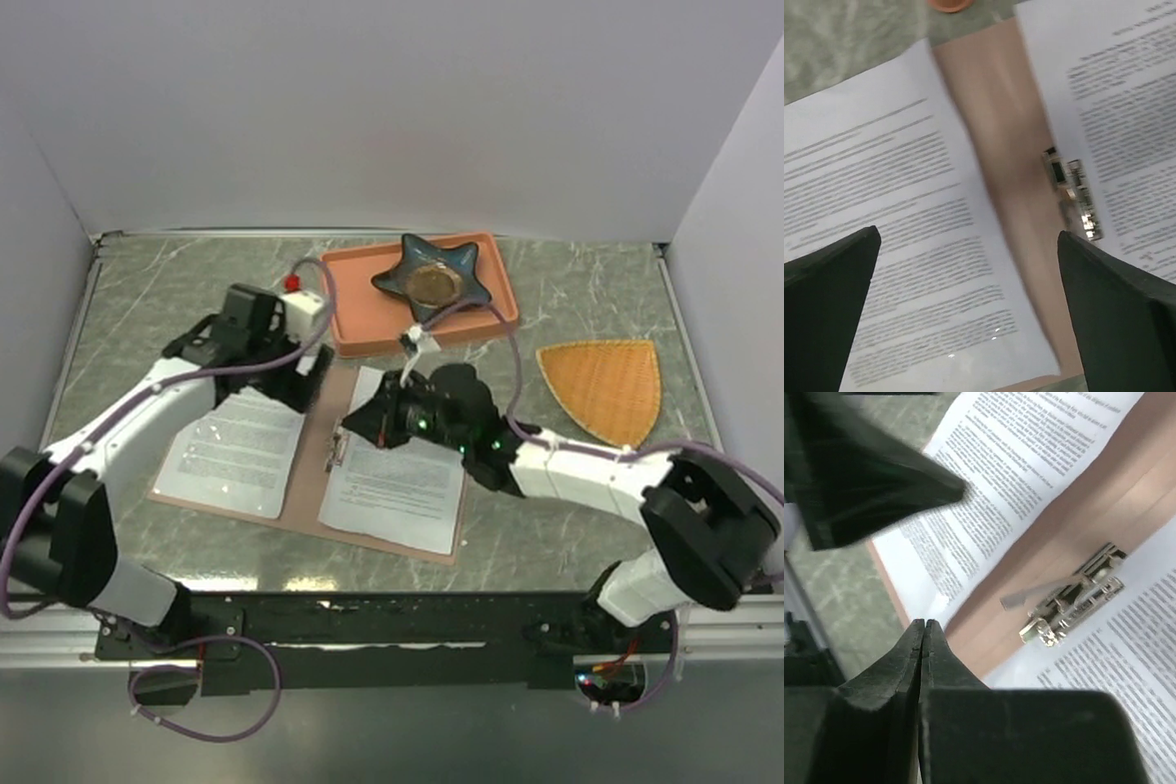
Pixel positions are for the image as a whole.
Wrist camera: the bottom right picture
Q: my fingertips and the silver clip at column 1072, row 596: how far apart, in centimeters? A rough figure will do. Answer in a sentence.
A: The silver clip at column 1072, row 596 is 15 centimetres away.
